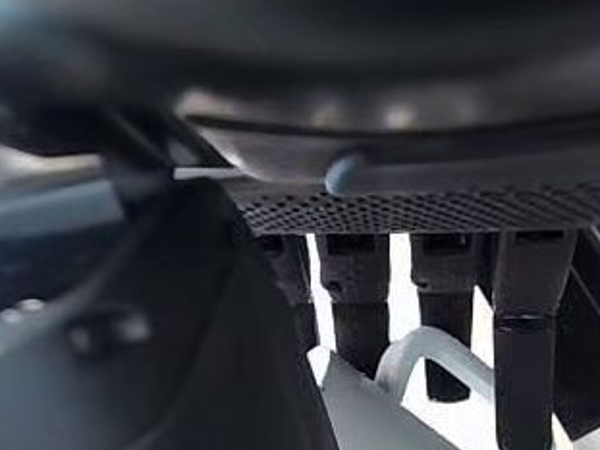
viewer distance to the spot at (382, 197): 3 in
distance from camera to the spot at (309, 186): 3 in
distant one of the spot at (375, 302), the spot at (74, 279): The spot at (375, 302)
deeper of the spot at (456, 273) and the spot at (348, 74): The spot at (456, 273)
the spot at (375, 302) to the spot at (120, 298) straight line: 4 in
